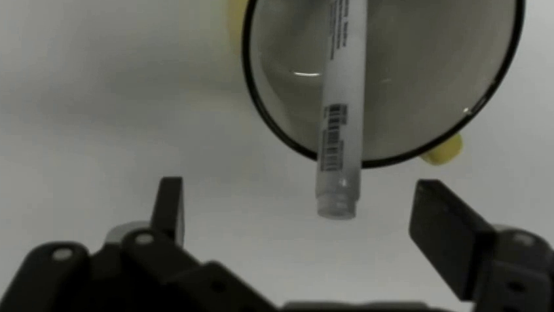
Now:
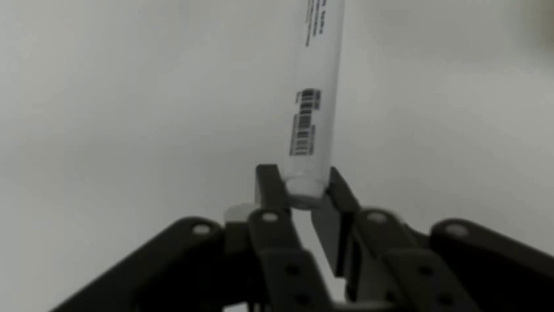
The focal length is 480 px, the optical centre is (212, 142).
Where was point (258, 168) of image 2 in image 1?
on the gripper
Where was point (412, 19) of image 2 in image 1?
[35, 23]
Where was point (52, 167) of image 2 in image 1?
out of view
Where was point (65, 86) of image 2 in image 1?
out of view
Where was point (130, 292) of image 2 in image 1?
on the gripper
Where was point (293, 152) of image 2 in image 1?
moved
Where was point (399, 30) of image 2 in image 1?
[21, 33]
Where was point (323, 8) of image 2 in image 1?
moved
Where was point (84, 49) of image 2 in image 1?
out of view
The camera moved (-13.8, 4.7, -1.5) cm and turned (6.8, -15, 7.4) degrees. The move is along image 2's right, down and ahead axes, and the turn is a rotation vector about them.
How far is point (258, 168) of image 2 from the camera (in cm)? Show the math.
Same point in image 1: it moves with the camera, so can't triangulate
Depth ≈ 16.5 cm
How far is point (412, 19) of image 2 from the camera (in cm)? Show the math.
Same point in image 1: (35, 23)
Lens distortion: small
Without the rotation = (35, 23) rotated by (-6.8, 15, -7.4) degrees = (161, 101)
Shift in x = 161 - 412 = -251 px
Pixels from centre = 161 - 212 = -51 px
Depth = (focal length * move right - pixels from centre * move ahead) / shift = (480 * (-13.8) - (-51) * (-1.5)) / (-251) = (-6624 - 76.5) / (-251) = -6700.5 / (-251) = 26.7 cm
